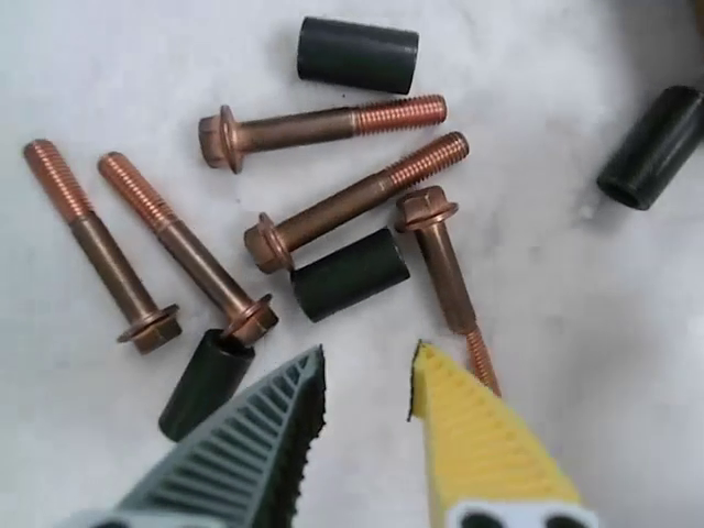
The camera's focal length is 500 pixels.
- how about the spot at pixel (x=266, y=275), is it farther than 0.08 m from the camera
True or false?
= True.
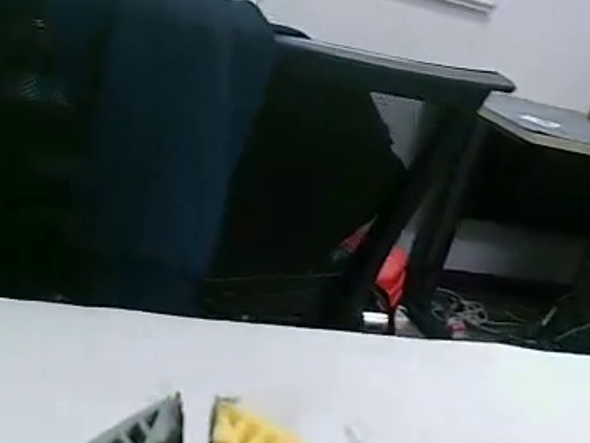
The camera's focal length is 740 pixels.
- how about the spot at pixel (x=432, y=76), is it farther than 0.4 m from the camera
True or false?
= True.
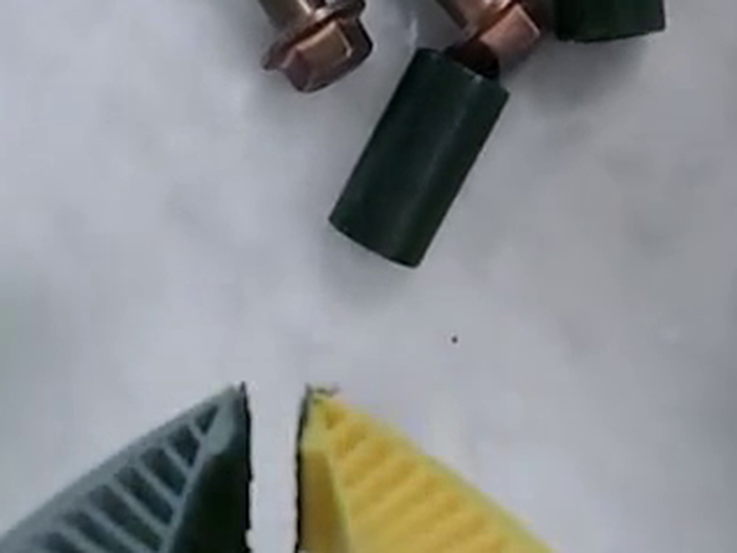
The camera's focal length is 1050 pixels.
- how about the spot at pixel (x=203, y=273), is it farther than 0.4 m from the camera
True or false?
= False.
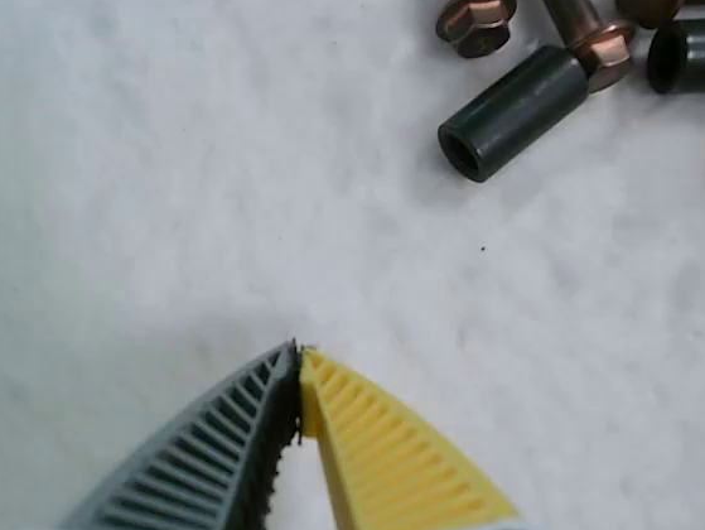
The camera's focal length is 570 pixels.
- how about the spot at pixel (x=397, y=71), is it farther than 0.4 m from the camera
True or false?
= False.
